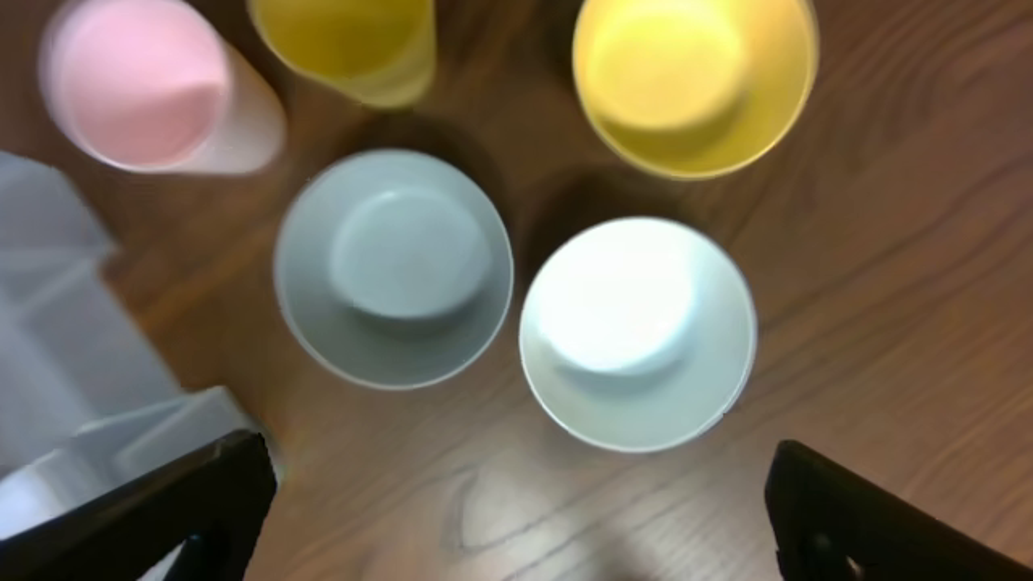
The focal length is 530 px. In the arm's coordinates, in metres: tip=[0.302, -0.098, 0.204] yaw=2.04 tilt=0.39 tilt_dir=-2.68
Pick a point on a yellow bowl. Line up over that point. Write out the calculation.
Yellow bowl: pixel (694, 81)
Going straight down, the gripper lands at: (512, 333)
Error right in the image ≈ 0.103 m
Error up in the image ≈ 0.146 m
Image right, in the arm's axes = (cos(yaw), sin(yaw)) = (cos(2.04), sin(2.04)) = (-0.452, 0.892)
Image up, in the arm's axes = (-sin(yaw), cos(yaw)) = (-0.892, -0.452)
Move = error right × image right + error up × image up = 0.103 × (-0.452, 0.892) + 0.146 × (-0.892, -0.452) = (-0.177, 0.026) m
New position = tip + move = (0.302, -0.098) + (-0.177, 0.026) = (0.125, -0.072) m
Distance to move = √((-0.177)² + 0.026²) = 0.179 m
Lined up already (within 0.02 m)? 0.179 ≥ 0.02, so no
